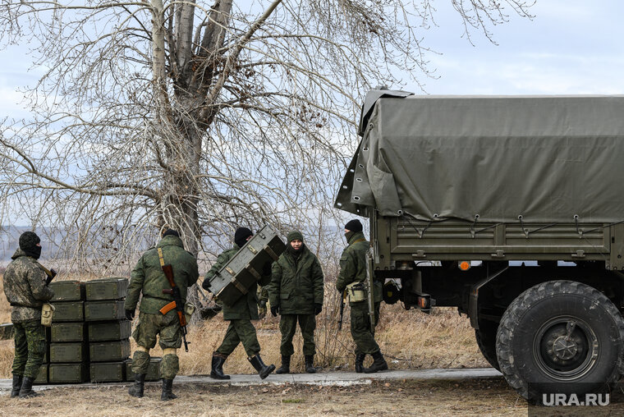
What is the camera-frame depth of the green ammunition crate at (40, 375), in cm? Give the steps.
Edge pixels: (42, 364), (42, 384)
True size across the line of sight ≈ 25.3 cm
Apparent size = 384 - 364 = 20 px
Focal length ≈ 1530 px
Depth = focal length * true size / apparent size = 1530 * 25.3 / 20 = 1935.5 cm
